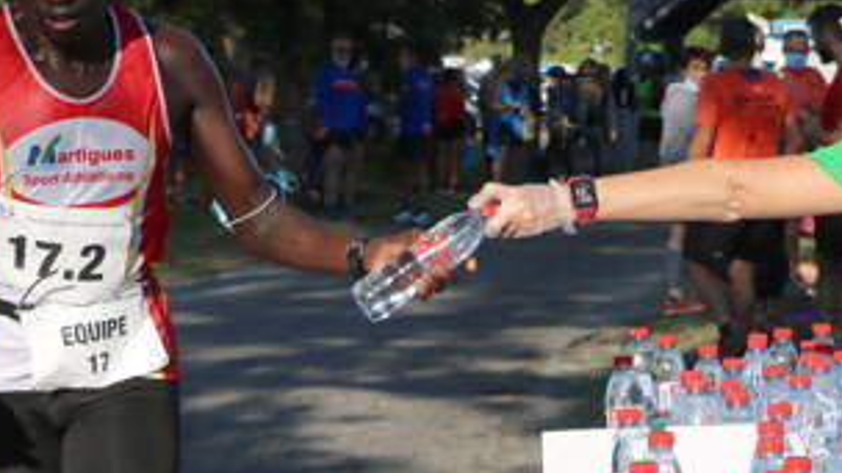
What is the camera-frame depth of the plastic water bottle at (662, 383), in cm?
592.4
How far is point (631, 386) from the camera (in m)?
5.785
